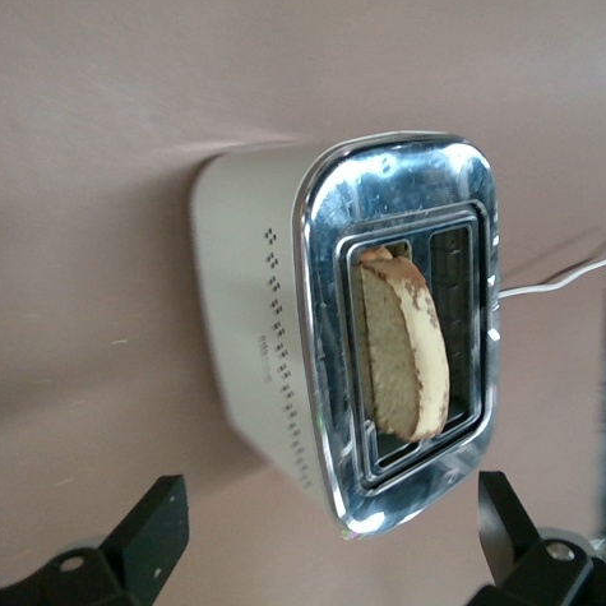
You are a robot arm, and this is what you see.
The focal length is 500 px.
nearest to the jaws — the bread or the toaster? the bread
